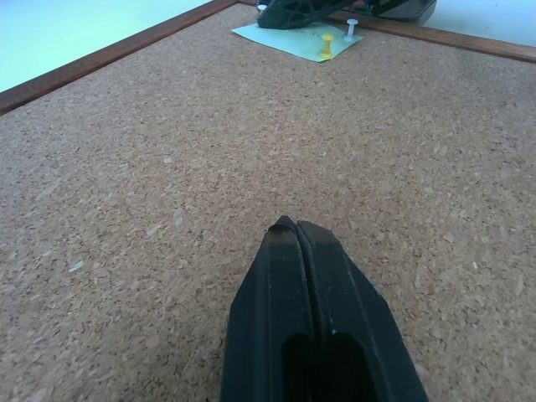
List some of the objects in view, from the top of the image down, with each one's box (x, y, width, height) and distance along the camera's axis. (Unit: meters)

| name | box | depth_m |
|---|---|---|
| cork board | [0, 5, 536, 397] | 0.125 |
| white push pin | [343, 18, 15, 24] | 0.217 |
| light green paper | [232, 23, 131, 39] | 0.214 |
| yellow push pin | [320, 34, 14, 25] | 0.202 |

